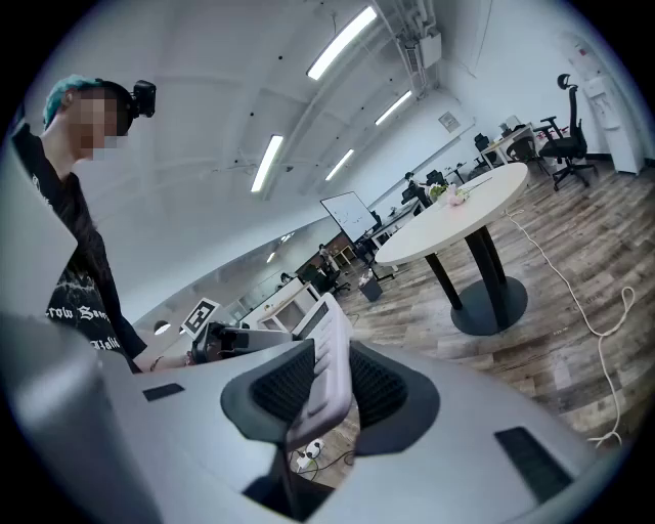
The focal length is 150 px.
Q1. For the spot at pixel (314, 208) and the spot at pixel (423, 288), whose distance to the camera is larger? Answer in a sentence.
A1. For the spot at pixel (314, 208) versus the spot at pixel (423, 288), the deeper object is the spot at pixel (314, 208).

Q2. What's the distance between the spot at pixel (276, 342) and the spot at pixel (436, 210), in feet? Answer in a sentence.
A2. The real-world distance between the spot at pixel (276, 342) and the spot at pixel (436, 210) is approximately 3.8 feet.

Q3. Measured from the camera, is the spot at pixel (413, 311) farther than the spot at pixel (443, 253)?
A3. nope

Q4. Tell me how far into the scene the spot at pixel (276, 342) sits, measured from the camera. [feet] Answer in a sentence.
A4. From the lens, the spot at pixel (276, 342) is about 0.6 feet away.

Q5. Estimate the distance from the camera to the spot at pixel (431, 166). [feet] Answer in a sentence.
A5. From the viewpoint of this photo, the spot at pixel (431, 166) is 13.2 feet away.

